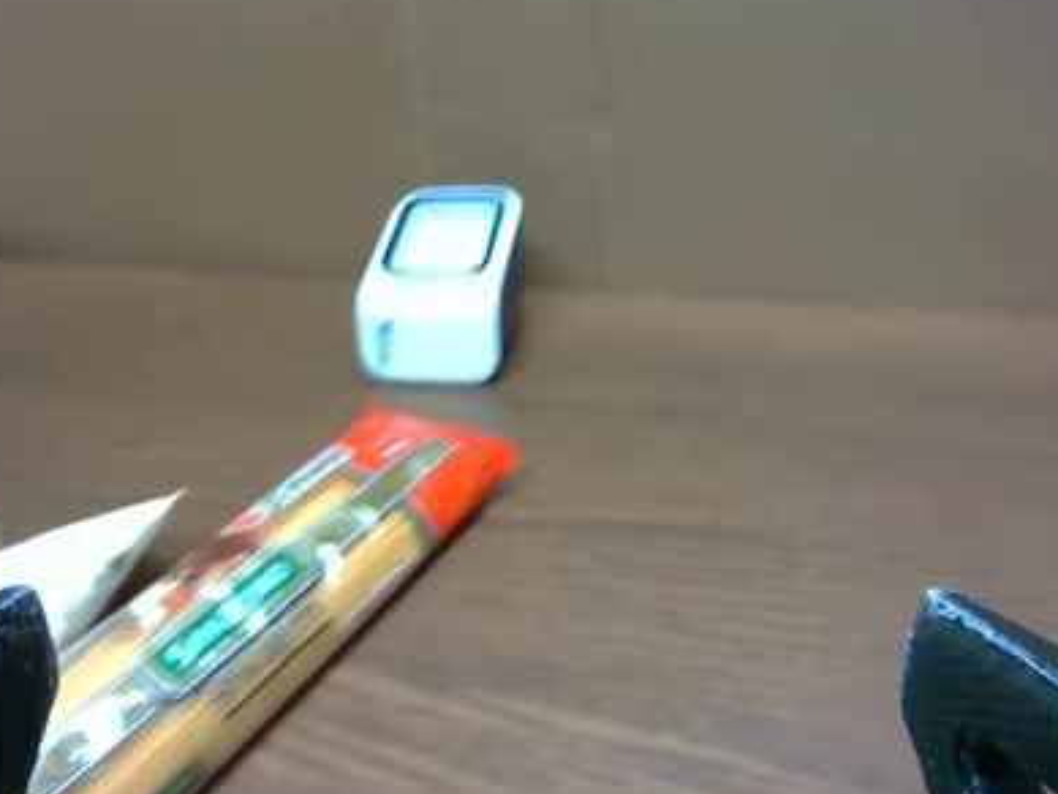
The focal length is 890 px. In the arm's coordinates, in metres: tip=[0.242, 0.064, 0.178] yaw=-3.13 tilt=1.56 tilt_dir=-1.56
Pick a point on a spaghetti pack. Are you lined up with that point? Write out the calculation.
Spaghetti pack: pixel (292, 577)
Going straight down, the gripper lands: below the image
Offset right in the image: about -0.088 m
Offset up in the image: about 0.198 m
Image right, in the arm's axes = (cos(yaw), sin(yaw)) = (cos(-3.13), sin(-3.13)) = (-1.000, -0.012)
Image up, in the arm's axes = (-sin(yaw), cos(yaw)) = (0.012, -1.000)
Move = offset right * image right + offset up * image up = -0.088 * (-1.000, -0.012) + 0.198 * (0.012, -1.000) = (0.090, -0.197) m
Goal = tip + move = (0.242, 0.064) + (0.090, -0.197) = (0.332, -0.133) m
Distance to move = sqrt(0.090^2 + (-0.197)^2) = 0.217 m
Lined up (within 0.02 m)? 0.217 >= 0.02, so no
